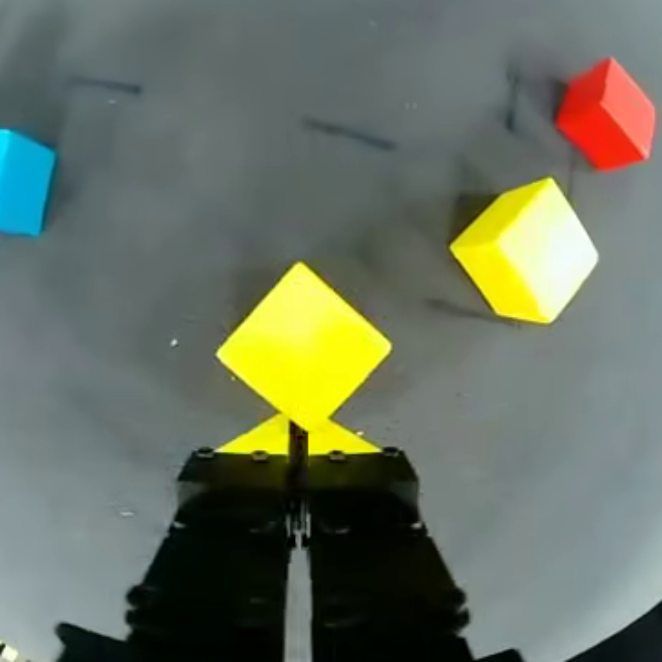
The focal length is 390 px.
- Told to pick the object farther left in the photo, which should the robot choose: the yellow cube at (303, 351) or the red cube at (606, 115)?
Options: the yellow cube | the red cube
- the yellow cube
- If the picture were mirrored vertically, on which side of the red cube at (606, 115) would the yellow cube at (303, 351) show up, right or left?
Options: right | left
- left
